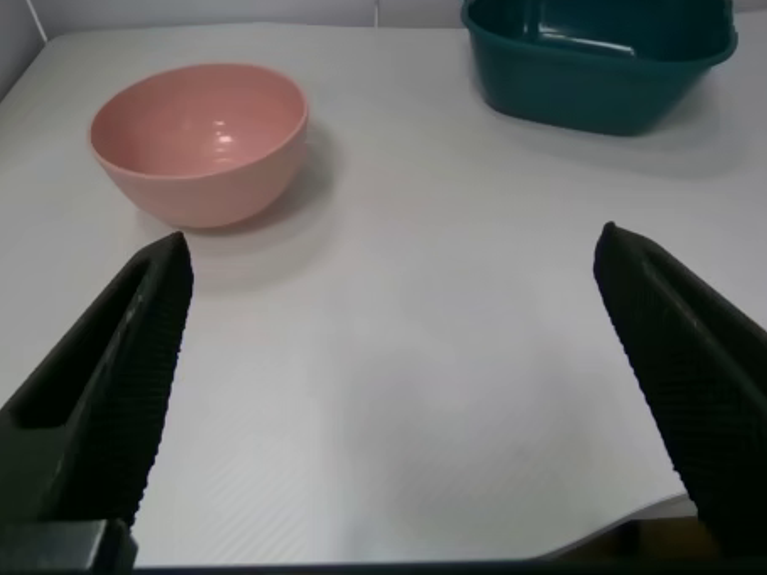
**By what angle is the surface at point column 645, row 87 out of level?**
69°

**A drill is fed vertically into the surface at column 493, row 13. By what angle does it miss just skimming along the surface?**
15°

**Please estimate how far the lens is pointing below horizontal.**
48°

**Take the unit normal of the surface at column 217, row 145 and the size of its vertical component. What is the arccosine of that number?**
44°

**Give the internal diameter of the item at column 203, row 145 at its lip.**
6 inches

